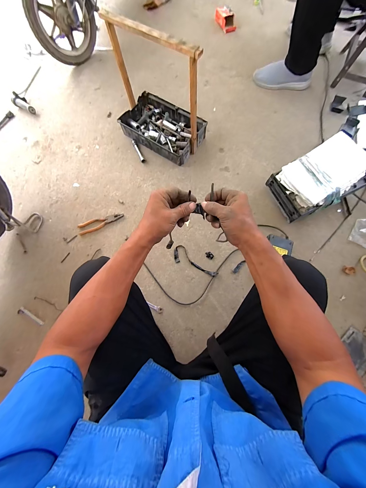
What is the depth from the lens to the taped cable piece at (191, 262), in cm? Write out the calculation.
Edge pixels: (175, 246), (214, 277)
True size across the view ≈ 19.2 cm
Apparent size = √((214 − 175)² + (277 − 246)²) = 50 px
Focal length ≈ 190 px
Distance = focal length × true size / apparent size = 190 × 19.2 / 50 = 73.0 cm
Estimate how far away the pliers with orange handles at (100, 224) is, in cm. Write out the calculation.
Edge pixels: (79, 230), (123, 215)
True size across the view ≈ 19.3 cm
Apparent size = √((123 − 79)² + (230 − 215)²) = 46 px
Distance = focal length × true size / apparent size = 190 × 19.3 / 46 = 79.7 cm
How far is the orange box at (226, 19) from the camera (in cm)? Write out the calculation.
Edge pixels: (225, 6), (225, 33)
True size across the view ≈ 15.3 cm
Apparent size = 33 − 6 = 27 px
Distance = focal length × true size / apparent size = 190 × 15.3 / 27 = 107.7 cm
